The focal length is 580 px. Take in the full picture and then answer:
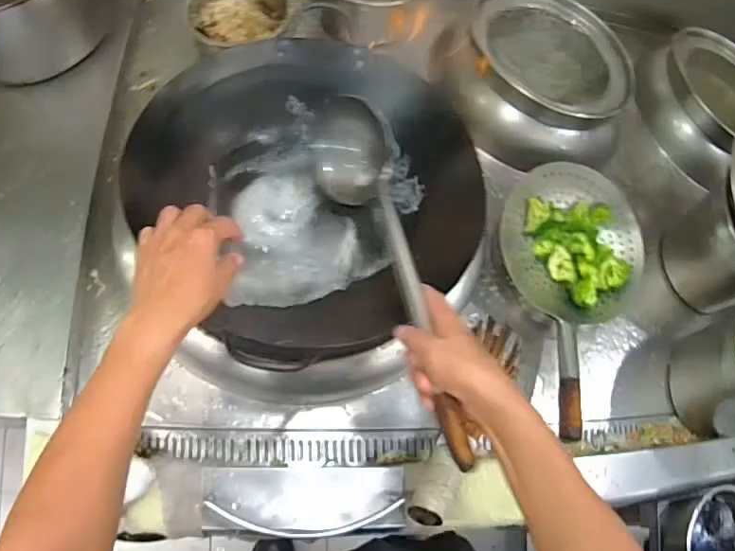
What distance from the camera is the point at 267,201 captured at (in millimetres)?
770

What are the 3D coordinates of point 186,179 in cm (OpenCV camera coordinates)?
(-24.0, -13.0, 74.7)

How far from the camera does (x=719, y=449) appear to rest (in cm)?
81.4

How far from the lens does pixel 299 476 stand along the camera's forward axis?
2.344 ft

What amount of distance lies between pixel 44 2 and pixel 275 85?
451 millimetres

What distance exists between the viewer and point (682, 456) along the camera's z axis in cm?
79.9

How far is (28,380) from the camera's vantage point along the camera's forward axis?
2.269 feet

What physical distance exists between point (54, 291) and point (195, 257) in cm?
39.9

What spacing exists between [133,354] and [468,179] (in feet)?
1.524

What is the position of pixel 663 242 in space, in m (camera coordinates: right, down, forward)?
(0.588, -0.069, 1.042)

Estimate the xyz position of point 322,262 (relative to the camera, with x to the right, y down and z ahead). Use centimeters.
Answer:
(-5.8, -1.7, 74.5)

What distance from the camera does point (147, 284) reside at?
0.468m

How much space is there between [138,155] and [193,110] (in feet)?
0.319

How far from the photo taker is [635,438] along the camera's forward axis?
2.811 ft

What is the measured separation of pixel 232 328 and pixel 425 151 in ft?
1.205

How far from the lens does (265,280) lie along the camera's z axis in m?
0.716

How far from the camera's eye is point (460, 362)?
498 mm
